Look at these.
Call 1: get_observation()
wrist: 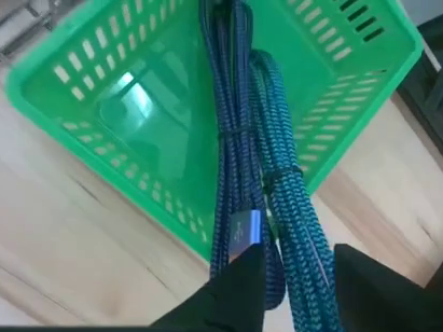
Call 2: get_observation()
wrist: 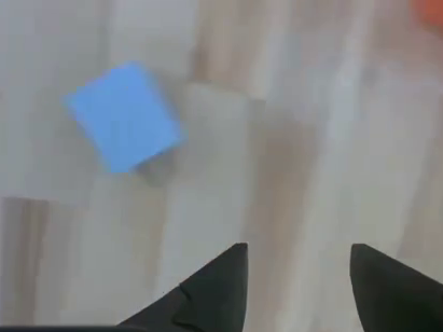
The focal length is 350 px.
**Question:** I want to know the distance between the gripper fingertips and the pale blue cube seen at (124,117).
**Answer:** 112 mm

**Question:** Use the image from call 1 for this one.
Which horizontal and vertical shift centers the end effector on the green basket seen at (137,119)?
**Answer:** Left by 77 mm / up by 30 mm

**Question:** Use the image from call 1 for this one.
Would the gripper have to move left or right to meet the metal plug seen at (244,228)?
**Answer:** Left

